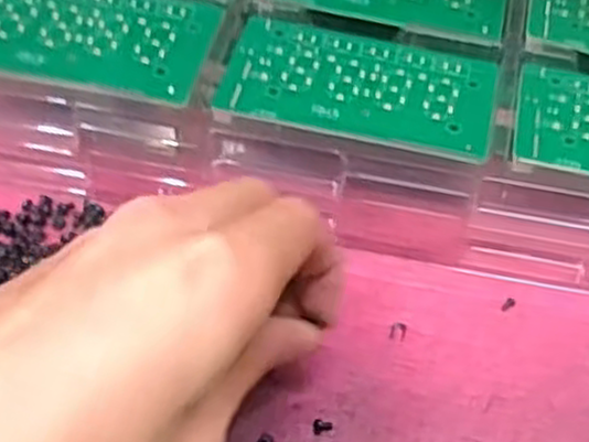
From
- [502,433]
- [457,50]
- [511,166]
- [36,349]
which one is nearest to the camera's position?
[36,349]

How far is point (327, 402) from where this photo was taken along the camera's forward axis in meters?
0.289

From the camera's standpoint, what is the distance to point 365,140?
1.047 ft

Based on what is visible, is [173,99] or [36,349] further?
[173,99]

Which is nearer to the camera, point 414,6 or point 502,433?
point 502,433

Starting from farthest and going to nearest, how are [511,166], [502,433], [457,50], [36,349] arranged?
[457,50] > [511,166] > [502,433] > [36,349]

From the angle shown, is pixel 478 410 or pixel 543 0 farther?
pixel 543 0

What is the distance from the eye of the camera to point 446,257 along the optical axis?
0.327 metres

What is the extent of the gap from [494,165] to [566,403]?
0.307ft

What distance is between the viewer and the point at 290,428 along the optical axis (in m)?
0.283

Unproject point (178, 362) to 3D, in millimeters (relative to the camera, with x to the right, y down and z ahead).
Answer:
(-26, 32, 186)

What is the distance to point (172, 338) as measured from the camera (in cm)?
18.5

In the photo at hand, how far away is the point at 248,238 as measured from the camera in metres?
0.202

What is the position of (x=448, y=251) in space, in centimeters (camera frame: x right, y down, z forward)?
(6.2, 1.2, 32.7)

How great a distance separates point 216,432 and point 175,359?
3.5 centimetres

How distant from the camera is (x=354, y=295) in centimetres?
31.7

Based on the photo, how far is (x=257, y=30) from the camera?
35.5 cm

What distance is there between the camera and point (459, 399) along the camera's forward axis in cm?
28.8

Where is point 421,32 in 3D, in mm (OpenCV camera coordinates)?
(55, -80, 358)

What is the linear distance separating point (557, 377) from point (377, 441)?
71 mm

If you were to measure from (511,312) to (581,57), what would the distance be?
0.385 feet
